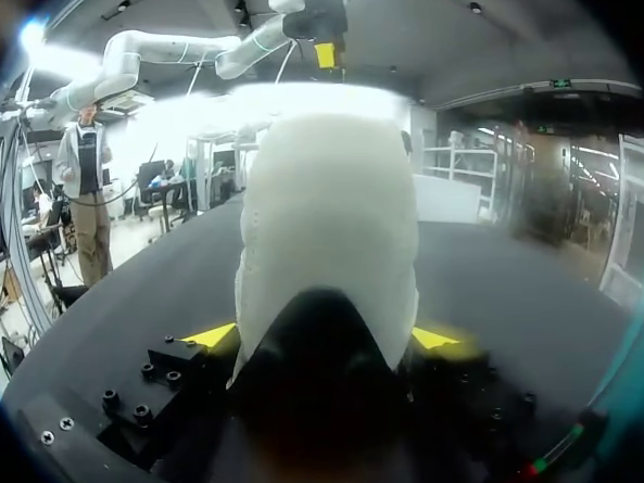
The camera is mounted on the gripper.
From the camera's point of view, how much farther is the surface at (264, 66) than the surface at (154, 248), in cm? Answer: 302 cm, approximately.
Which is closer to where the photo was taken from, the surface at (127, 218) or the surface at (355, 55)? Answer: The surface at (355, 55) sits closer.
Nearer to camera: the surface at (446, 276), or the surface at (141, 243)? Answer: The nearer one is the surface at (446, 276).
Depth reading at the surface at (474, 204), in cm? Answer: That's 47 cm.
